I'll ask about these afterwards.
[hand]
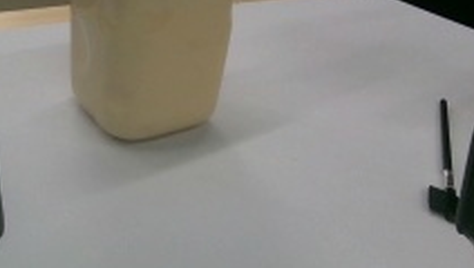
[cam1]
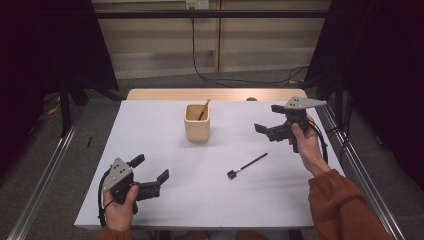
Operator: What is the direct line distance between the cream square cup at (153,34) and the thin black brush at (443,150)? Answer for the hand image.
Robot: 8.7 in
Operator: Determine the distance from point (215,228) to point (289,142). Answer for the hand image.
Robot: 4.1 in
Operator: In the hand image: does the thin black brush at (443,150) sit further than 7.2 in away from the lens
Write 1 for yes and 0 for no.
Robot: 1
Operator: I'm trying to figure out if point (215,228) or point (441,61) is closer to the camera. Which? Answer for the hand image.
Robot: point (215,228)
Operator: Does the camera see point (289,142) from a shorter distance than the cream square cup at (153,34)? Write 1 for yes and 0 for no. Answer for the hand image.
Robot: 0
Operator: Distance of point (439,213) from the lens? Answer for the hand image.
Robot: 11.6 in
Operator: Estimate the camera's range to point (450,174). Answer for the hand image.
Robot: 12.9 in
